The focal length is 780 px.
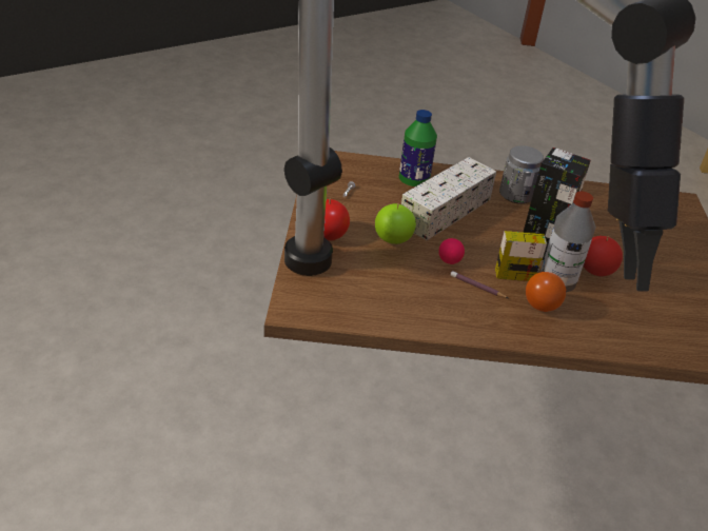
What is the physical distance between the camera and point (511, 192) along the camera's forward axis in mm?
1532

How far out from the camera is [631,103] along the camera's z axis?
806 millimetres

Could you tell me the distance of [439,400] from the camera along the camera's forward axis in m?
2.235

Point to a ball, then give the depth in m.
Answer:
[546,291], 1.253 m

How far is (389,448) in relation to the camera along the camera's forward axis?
209.0 centimetres

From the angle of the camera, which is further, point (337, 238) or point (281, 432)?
point (281, 432)

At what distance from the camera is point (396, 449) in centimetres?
208.9

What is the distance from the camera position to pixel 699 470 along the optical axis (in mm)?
2106

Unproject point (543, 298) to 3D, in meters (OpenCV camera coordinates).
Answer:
(0.308, 0.054, 1.256)

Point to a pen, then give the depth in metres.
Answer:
[477, 284], 1.327 metres

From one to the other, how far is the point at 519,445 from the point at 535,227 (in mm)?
954

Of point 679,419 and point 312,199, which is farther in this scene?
point 679,419

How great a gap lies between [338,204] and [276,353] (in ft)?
3.441

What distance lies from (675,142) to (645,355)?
51.9cm

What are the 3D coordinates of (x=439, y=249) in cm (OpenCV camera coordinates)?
(15.1, -2.9, 136.2)

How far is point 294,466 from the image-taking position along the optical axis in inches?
79.70

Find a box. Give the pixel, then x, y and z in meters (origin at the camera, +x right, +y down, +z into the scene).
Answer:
[554, 191], at (0.343, -0.127, 1.317)

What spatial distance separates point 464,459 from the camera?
2.078 m

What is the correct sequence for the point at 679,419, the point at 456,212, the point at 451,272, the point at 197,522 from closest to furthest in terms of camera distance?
the point at 451,272 → the point at 456,212 → the point at 197,522 → the point at 679,419

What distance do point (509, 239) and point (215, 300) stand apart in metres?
1.389
